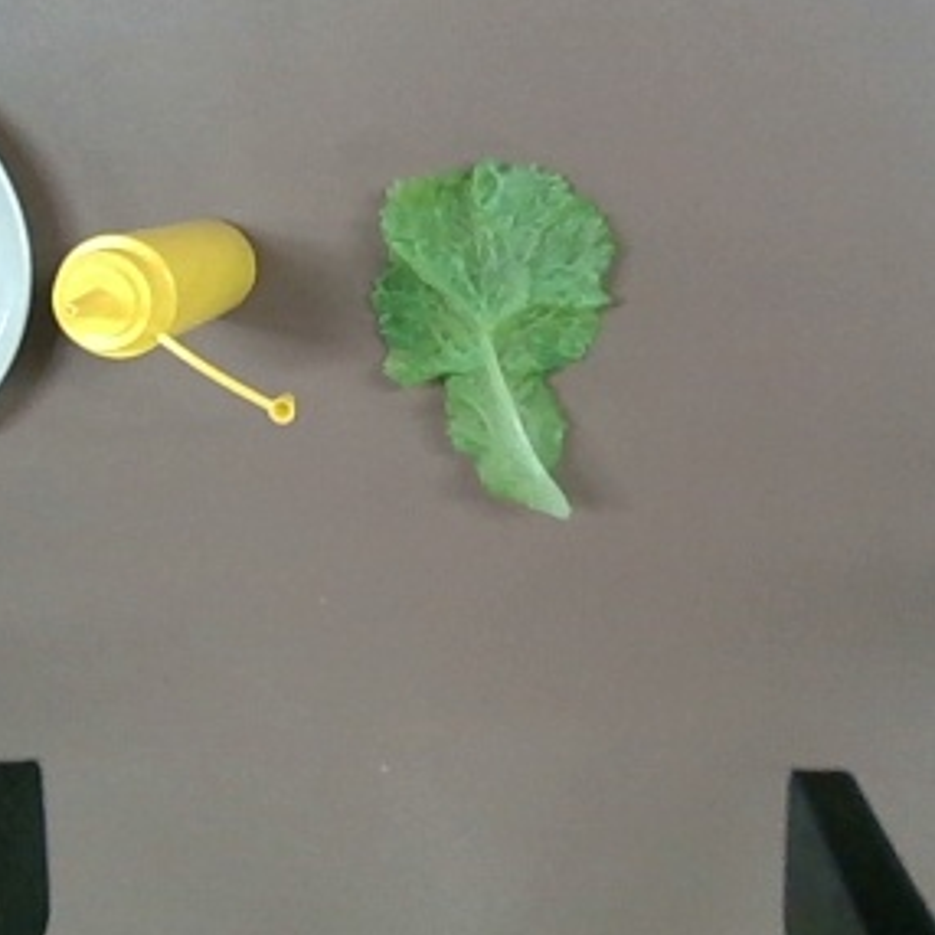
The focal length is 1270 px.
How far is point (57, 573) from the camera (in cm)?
65.4
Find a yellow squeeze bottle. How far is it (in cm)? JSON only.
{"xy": [135, 286], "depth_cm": 47.5}
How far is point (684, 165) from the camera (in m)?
0.606
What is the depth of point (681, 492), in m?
0.633
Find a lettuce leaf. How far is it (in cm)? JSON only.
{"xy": [492, 299], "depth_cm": 59.6}
